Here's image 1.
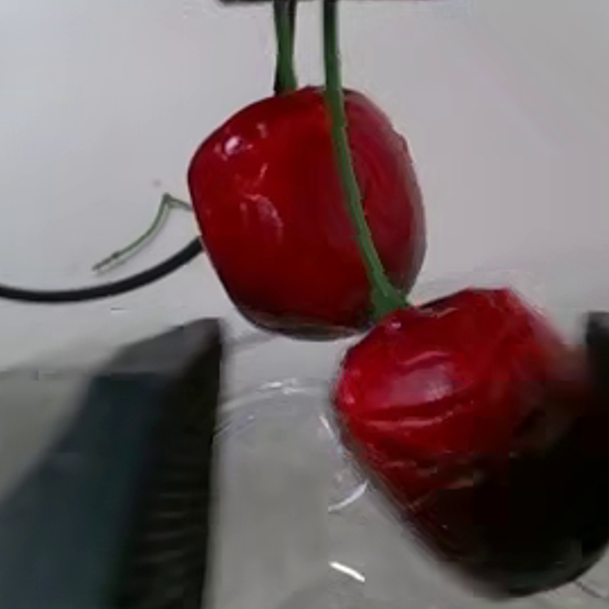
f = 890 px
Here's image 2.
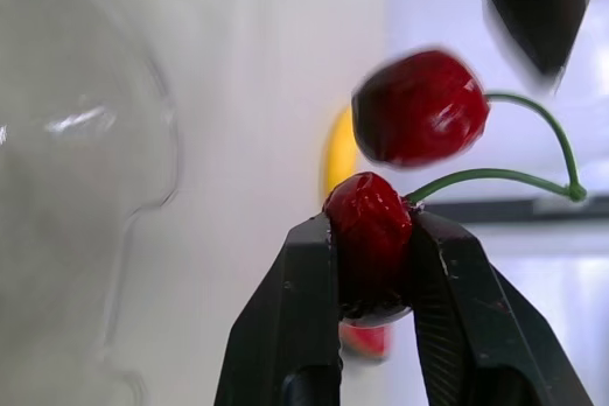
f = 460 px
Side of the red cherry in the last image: right.
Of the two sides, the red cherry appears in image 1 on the right.
